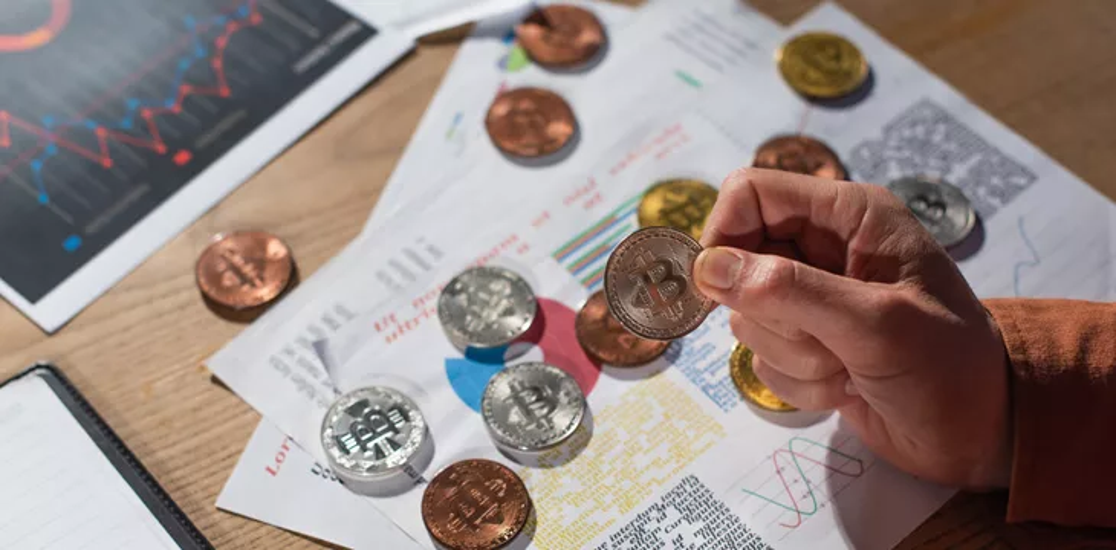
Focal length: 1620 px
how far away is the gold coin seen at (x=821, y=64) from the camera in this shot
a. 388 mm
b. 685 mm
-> b. 685 mm
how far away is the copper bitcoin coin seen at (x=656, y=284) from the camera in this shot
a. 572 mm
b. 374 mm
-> a. 572 mm
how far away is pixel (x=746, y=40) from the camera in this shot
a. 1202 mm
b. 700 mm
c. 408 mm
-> b. 700 mm
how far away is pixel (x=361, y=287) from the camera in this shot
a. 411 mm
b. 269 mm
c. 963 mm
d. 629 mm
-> d. 629 mm
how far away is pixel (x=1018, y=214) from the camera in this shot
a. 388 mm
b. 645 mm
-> b. 645 mm
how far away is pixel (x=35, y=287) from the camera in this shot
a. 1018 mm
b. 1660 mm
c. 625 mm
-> c. 625 mm
